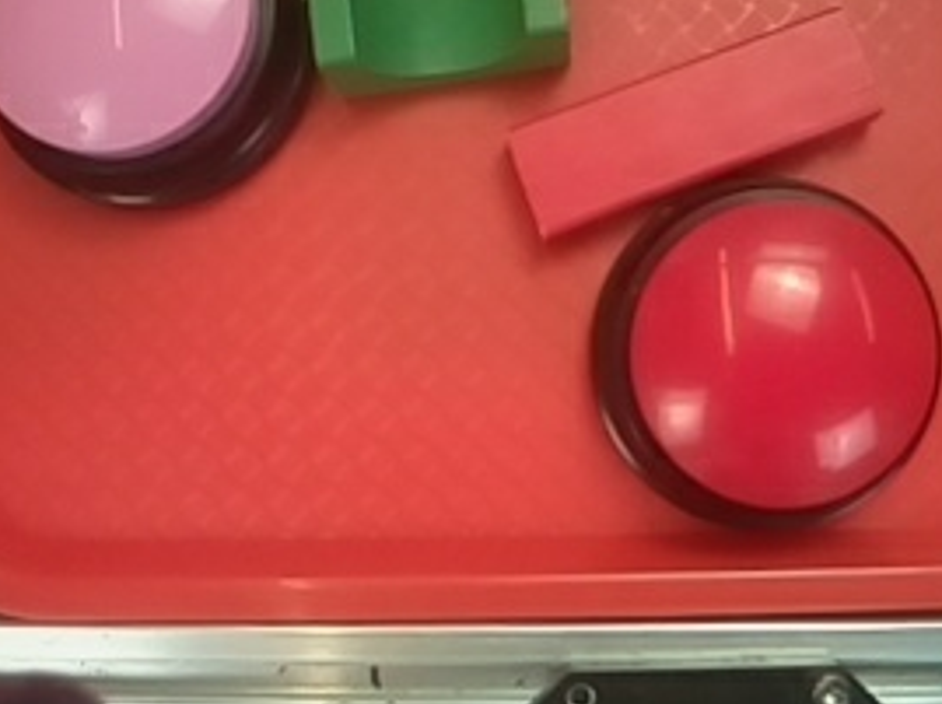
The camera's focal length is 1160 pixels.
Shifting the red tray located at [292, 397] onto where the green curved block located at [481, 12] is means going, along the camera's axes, 5.1 cm right, 10.0 cm up and 0.8 cm back.
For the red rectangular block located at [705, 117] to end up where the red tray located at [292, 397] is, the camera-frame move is 10.8 cm left, 7.2 cm down and 0.7 cm forward.
